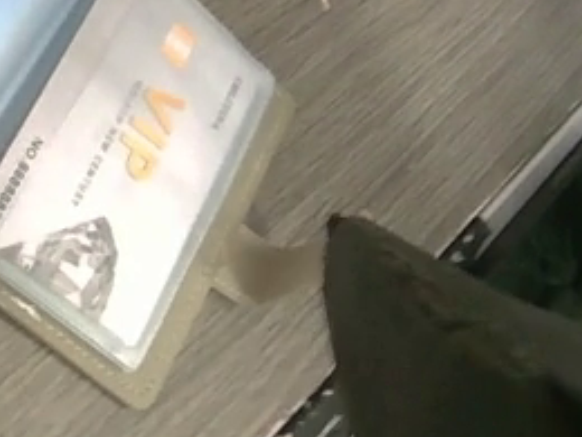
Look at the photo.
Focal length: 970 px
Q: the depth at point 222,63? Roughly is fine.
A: 27 centimeters
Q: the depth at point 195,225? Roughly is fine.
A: 26 centimeters
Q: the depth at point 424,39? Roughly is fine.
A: 35 centimeters
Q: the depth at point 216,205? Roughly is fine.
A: 26 centimeters
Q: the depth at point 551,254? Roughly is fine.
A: 38 centimeters
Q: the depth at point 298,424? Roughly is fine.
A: 29 centimeters
